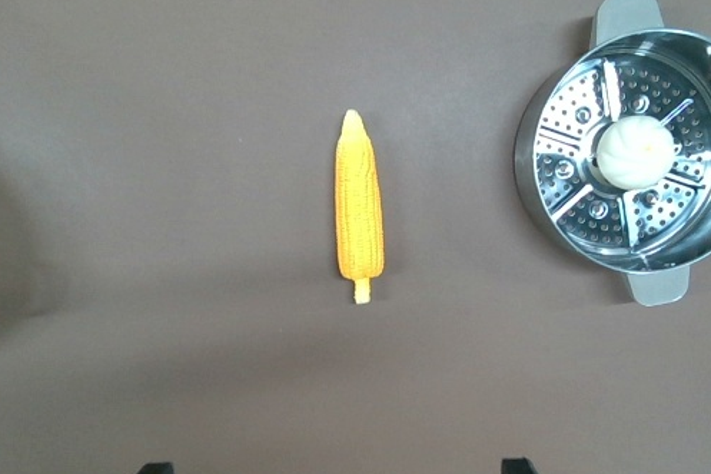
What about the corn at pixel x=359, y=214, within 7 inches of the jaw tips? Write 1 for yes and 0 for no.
0

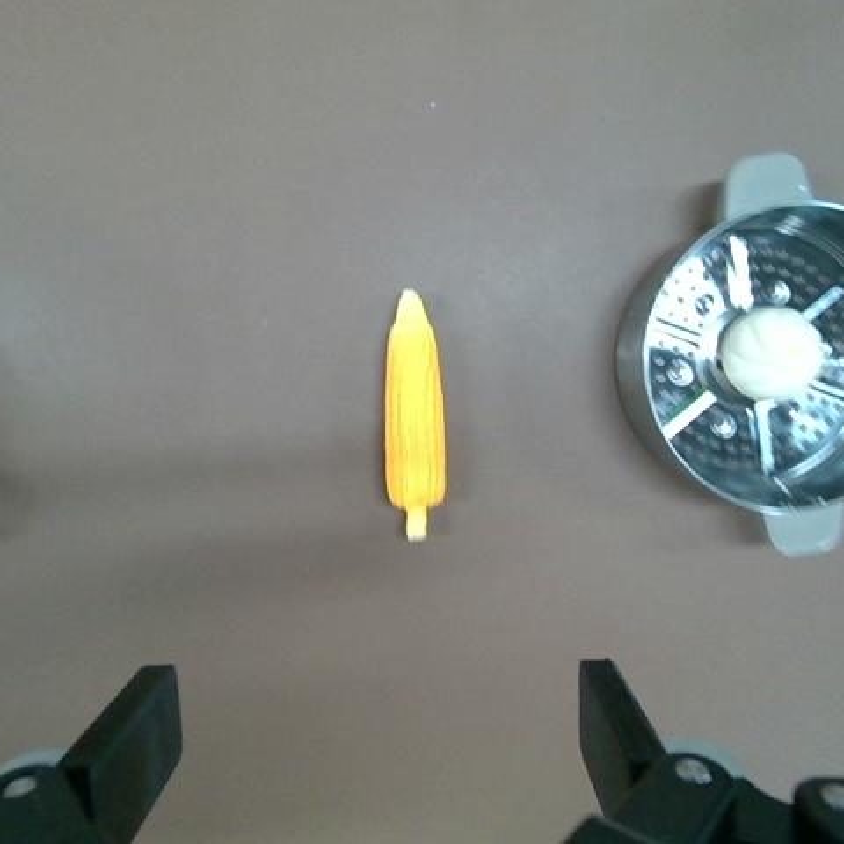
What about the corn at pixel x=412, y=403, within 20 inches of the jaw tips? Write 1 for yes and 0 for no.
1

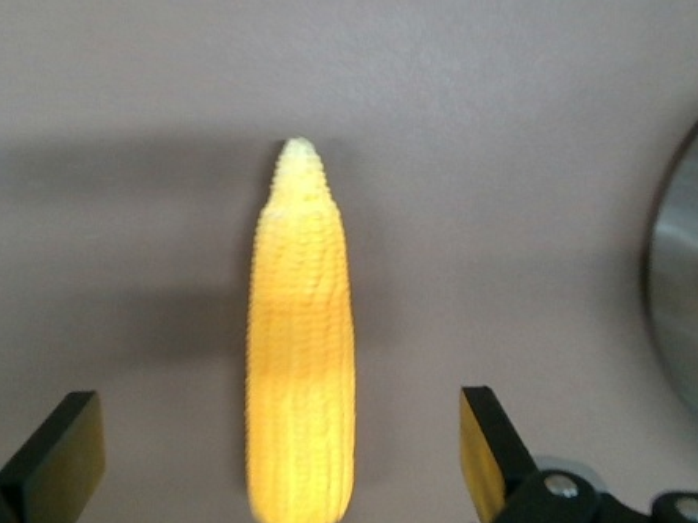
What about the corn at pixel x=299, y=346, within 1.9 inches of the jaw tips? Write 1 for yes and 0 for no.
0

